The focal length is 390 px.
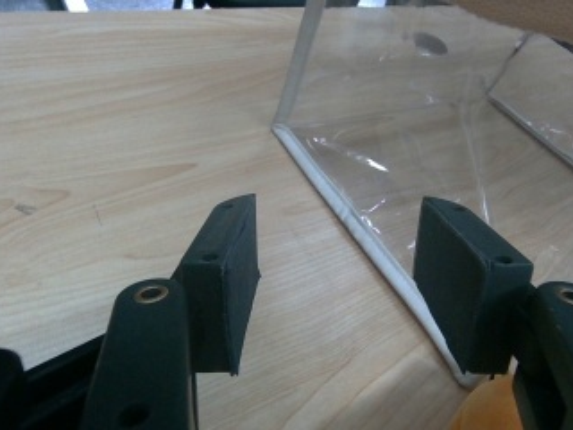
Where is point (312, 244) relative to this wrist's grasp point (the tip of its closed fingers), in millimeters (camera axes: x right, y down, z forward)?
(0, 11, 113)

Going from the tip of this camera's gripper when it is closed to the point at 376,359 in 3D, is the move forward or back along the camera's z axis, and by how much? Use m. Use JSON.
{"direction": "forward", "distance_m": 0.077}

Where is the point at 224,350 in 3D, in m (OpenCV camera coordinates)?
(-0.012, 0.027, 0.079)

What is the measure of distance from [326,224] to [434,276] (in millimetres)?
142

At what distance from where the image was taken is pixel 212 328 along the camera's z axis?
0.078 m

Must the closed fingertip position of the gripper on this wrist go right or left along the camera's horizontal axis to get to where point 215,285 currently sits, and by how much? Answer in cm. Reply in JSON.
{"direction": "left", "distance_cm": 2.9}

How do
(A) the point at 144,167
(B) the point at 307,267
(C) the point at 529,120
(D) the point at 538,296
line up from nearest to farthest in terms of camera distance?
(D) the point at 538,296
(B) the point at 307,267
(A) the point at 144,167
(C) the point at 529,120

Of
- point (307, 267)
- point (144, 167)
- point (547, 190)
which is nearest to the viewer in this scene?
point (307, 267)

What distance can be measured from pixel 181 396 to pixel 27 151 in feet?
0.746

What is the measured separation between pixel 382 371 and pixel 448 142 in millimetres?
209

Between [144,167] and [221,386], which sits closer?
[221,386]

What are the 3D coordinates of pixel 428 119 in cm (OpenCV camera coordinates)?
(12.4, -8.3, 33.3)

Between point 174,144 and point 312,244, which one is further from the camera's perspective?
point 174,144

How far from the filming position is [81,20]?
1.042 feet

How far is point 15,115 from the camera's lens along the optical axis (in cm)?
23.9

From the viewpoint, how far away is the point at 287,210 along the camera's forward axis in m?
0.236

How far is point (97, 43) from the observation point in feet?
0.993

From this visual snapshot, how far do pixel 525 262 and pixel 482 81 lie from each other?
397 mm

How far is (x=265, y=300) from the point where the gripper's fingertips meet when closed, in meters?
0.096

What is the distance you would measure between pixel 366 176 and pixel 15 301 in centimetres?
21.0

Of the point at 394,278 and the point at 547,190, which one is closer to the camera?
the point at 394,278

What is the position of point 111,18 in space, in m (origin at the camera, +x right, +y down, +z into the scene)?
(-0.147, -0.165, 0.329)

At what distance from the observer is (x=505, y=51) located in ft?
1.542

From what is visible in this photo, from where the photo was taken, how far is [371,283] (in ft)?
0.709

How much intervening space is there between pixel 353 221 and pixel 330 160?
58 mm

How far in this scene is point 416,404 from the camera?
0.587ft

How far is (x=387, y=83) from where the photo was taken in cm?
35.7
